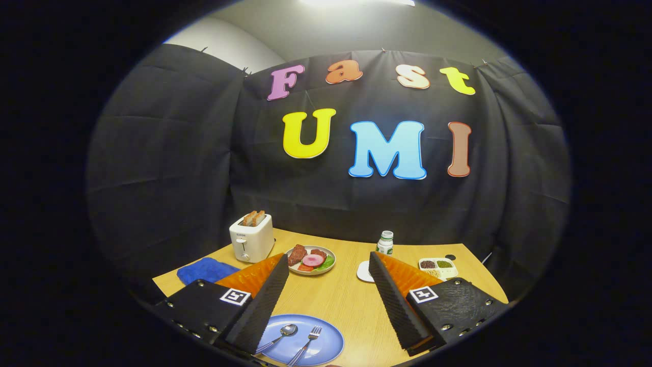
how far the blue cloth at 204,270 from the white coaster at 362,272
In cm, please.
It comes to 54.3cm.
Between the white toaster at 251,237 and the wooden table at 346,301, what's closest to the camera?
Closer: the wooden table
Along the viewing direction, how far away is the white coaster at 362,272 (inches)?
Close to 20.5in.
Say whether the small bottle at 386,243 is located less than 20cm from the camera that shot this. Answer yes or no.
No.
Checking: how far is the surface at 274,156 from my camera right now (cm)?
Looks like 89.1cm.
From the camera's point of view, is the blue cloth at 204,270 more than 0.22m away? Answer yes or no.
Yes.
